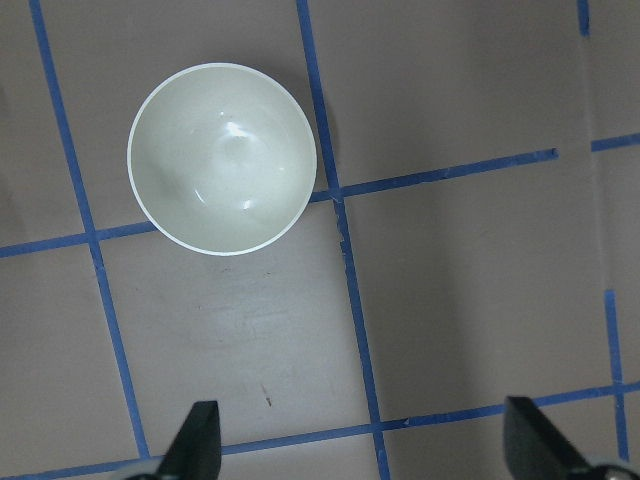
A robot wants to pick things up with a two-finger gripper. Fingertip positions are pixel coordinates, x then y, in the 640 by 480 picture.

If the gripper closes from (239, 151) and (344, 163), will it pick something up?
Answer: Yes

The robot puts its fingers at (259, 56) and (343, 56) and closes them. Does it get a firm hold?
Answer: No

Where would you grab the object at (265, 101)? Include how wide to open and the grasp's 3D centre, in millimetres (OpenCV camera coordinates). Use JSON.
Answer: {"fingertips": [[232, 149], [240, 58]], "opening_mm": 75, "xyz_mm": [-72, -115, 390]}

